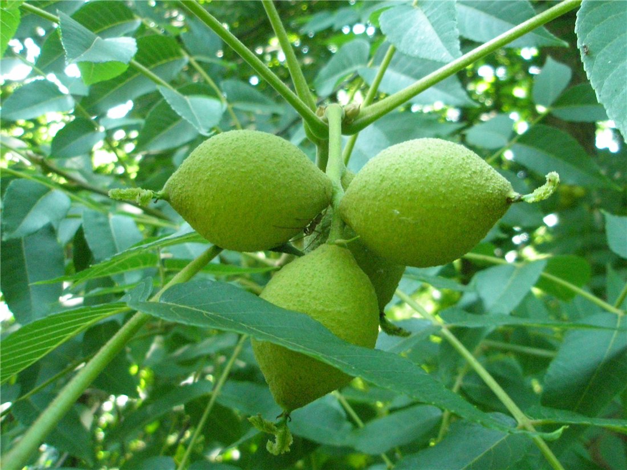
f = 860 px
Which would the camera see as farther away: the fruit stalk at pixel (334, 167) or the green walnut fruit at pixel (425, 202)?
The fruit stalk.
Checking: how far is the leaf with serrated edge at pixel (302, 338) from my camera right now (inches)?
8.2 inches.
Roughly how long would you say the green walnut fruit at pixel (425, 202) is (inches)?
1.9 inches.
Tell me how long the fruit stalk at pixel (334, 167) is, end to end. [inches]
1.7 inches.
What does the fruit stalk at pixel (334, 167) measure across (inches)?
0.2 inches.
